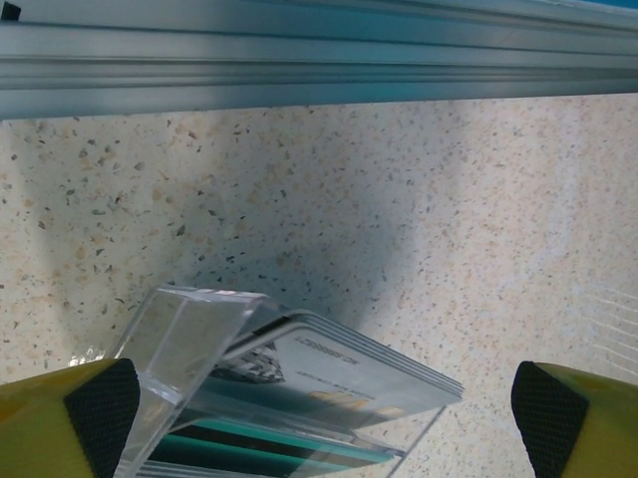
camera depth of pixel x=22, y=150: 113 millimeters
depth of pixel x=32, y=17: 109 millimeters
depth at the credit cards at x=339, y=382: 122 millimeters
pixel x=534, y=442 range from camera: 84 millimeters
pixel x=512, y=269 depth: 271 millimeters
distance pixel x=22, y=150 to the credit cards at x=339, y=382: 118 millimeters
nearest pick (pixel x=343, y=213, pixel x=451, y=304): pixel x=343, y=213
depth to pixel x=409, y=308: 221 millimeters
